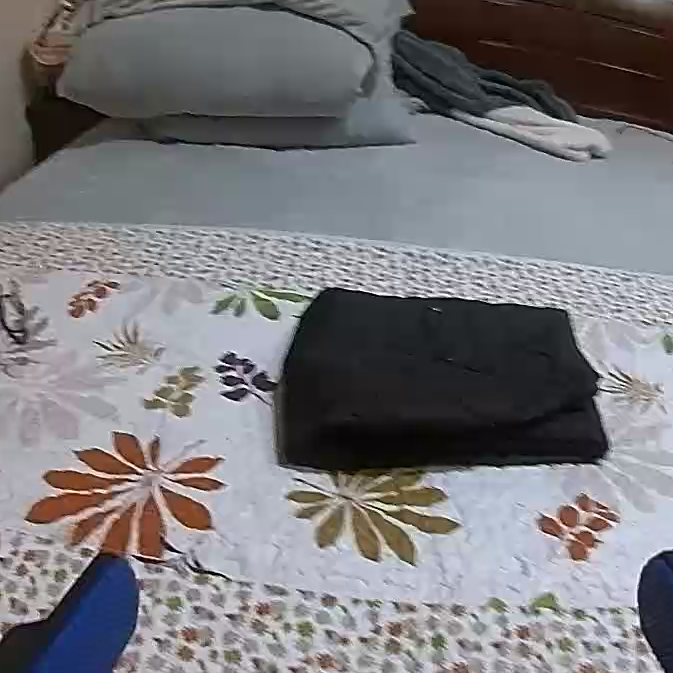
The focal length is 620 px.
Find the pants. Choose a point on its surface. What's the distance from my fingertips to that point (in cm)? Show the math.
Where the fingertips would meet: pixel (385, 550), depth ≈ 13.1 cm
Pants: pixel (442, 380), depth ≈ 60.5 cm
Ahead = object depth − fingertip depth = 60.5 − 13.1 = 47.4 cm
Right of the fingertips ≈ 5.5 cm
Down from the fingertips ≈ -4.5 cm
Distance = √(ahead² + right² + down²) = √(47.4² + 5.5² + (-4.5)²) = 47.9 cm
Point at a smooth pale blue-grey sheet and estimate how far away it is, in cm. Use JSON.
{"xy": [385, 185], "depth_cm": 118.0}
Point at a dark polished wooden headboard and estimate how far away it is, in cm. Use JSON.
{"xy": [595, 25], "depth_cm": 179.5}
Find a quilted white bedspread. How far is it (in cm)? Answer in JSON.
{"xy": [385, 635], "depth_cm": 44.2}
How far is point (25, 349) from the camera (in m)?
0.660
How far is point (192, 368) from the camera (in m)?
0.676
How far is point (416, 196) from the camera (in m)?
1.147
